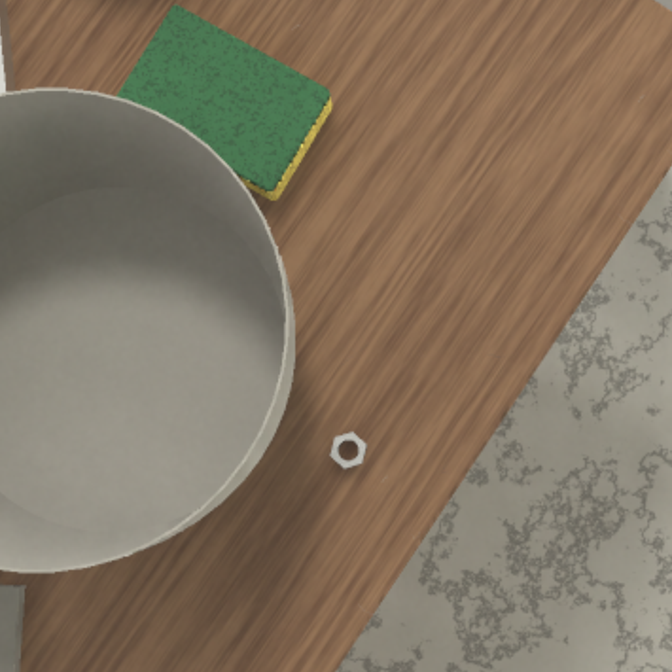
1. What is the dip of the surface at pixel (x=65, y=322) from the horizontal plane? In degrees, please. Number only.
0
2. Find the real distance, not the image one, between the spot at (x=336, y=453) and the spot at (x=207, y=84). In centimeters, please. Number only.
23.2
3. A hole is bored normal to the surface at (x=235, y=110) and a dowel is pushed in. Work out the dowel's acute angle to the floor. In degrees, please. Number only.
90
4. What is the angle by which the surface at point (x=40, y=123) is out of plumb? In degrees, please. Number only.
3
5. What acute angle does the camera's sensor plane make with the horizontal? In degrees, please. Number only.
8
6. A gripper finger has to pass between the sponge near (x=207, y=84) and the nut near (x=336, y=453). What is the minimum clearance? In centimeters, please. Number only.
14.9
